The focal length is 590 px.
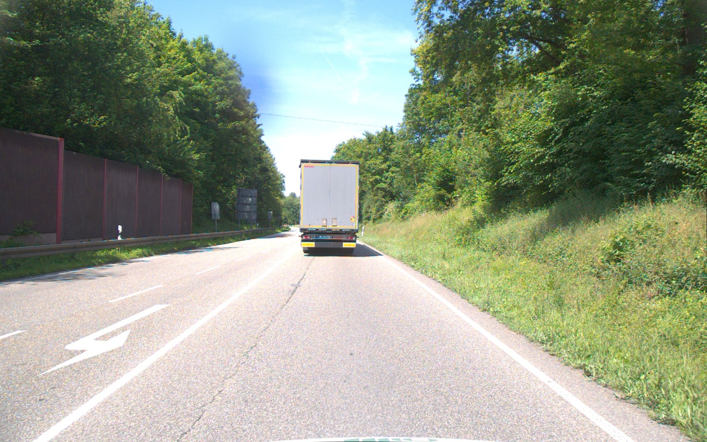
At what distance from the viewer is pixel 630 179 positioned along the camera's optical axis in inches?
581

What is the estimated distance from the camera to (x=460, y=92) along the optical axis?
5633 cm

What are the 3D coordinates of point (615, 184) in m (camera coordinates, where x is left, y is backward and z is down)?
(-6.50, -15.09, -0.80)

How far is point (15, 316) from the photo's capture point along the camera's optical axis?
31.2 feet

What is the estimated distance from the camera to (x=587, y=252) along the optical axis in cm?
1306

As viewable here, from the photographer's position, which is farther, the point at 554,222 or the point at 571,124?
the point at 571,124

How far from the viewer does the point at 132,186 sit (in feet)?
99.8

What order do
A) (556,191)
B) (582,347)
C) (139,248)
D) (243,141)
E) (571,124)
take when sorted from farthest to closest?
1. (243,141)
2. (139,248)
3. (556,191)
4. (571,124)
5. (582,347)

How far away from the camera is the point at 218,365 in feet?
20.1

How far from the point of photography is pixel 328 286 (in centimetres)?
1352

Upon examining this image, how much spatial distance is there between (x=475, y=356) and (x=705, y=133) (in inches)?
294

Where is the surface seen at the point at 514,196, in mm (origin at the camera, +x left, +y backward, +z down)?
(-6699, -25734, -879)

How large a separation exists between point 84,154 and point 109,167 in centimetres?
192

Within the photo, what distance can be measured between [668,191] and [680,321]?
22.2 feet

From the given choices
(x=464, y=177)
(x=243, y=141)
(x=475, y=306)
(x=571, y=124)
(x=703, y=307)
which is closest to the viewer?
(x=703, y=307)

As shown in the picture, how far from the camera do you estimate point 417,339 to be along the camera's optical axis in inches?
301

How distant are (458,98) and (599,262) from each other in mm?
55436

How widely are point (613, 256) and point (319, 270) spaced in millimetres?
9027

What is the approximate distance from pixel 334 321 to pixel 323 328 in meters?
0.52

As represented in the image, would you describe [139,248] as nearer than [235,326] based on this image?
No

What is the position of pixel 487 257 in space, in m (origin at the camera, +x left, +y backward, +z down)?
(-4.04, -18.75, 1.20)

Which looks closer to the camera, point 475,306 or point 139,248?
point 475,306

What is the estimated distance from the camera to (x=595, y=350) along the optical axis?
6533 mm
